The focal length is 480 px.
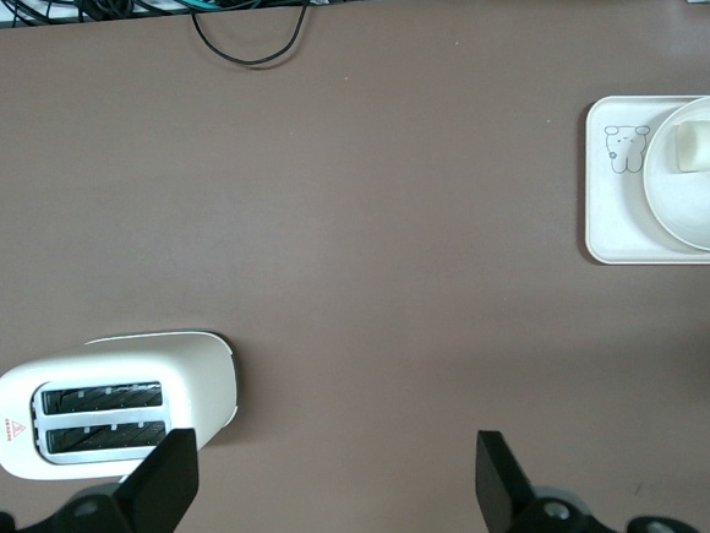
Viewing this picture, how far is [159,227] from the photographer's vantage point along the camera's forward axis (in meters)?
0.657

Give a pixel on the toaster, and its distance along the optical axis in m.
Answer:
[112,403], 0.527 m

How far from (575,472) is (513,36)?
1.957 feet

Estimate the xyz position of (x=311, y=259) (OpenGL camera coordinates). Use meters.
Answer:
(-0.059, 0.009, -0.647)

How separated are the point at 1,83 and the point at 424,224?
61.3cm

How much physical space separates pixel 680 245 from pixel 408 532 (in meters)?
0.535

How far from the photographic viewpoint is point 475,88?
2.097 ft

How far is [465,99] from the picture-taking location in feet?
2.098

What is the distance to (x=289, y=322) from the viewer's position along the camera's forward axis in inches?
25.52

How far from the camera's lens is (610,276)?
0.628 meters

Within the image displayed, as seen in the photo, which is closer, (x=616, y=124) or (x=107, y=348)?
(x=107, y=348)

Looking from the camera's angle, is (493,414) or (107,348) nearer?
(107,348)

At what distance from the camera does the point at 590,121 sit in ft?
2.060

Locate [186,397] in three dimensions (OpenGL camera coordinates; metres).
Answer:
(-0.175, -0.137, -0.493)

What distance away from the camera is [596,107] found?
62.7 cm

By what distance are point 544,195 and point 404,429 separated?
1.210 feet

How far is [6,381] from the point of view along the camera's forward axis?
49.5cm

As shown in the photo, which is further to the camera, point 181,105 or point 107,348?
point 181,105
